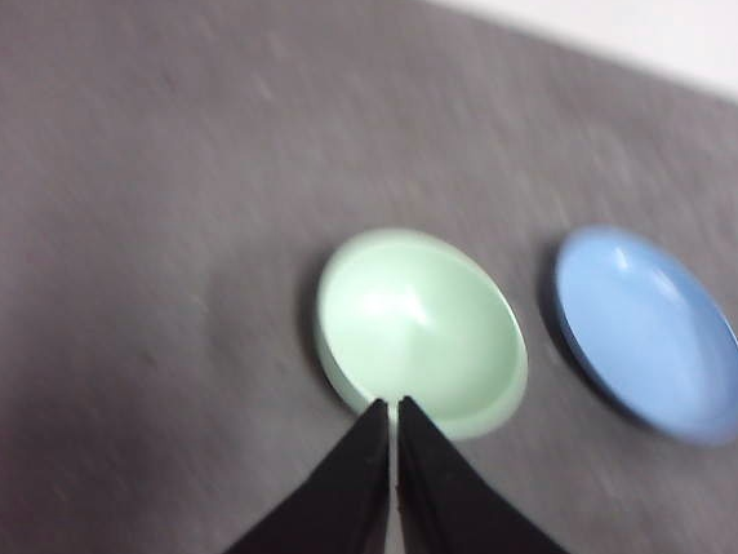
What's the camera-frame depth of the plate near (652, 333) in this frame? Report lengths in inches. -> 20.2 in, roughly.
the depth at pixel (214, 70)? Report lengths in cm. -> Close to 48.2 cm.
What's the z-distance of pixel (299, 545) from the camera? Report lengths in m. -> The depth is 0.073 m.
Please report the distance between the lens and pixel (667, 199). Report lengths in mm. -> Maybe 678 mm.
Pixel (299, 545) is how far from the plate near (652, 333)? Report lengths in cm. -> It comes to 51.2 cm.
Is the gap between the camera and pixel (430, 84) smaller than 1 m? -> Yes
